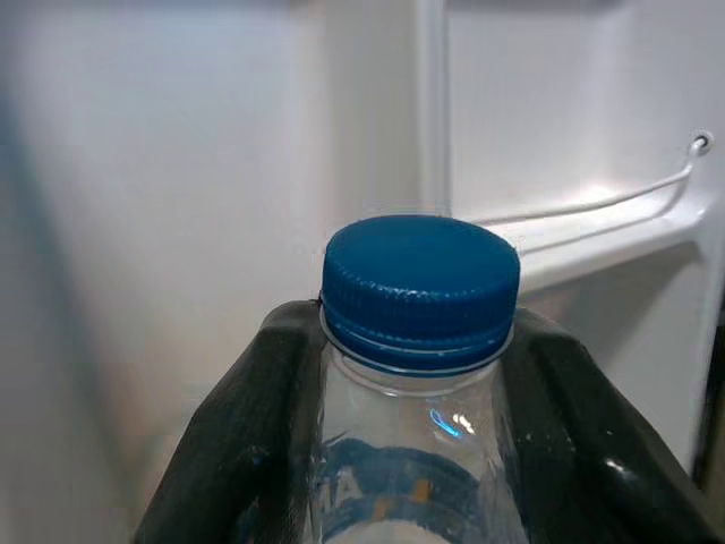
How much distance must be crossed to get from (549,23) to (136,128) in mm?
201

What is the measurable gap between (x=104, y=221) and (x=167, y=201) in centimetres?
2.2

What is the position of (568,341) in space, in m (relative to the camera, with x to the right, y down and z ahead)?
(0.030, 0.011, 0.069)

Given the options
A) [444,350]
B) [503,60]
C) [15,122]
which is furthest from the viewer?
[503,60]

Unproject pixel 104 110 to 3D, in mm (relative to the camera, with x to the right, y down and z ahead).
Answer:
(-88, -54, 155)

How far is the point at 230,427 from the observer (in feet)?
0.198

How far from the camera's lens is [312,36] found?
0.577 ft

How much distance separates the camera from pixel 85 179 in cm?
15.8

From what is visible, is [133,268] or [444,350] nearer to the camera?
[444,350]

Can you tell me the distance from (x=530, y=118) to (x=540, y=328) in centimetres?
19.5

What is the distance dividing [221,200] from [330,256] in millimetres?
123

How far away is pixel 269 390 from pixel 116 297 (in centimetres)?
13.7

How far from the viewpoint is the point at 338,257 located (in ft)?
0.228

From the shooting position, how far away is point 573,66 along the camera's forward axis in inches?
9.63

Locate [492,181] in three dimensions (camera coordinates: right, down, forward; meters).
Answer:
(0.063, -0.045, 0.232)

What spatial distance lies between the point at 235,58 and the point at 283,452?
0.153 metres

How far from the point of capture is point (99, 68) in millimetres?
150

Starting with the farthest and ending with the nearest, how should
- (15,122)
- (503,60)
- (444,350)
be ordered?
(503,60)
(15,122)
(444,350)

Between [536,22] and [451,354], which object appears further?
[536,22]

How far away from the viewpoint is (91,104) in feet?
0.500

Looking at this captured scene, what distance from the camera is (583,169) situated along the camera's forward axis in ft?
0.862

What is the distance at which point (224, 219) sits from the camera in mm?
183

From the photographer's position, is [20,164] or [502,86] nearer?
[20,164]
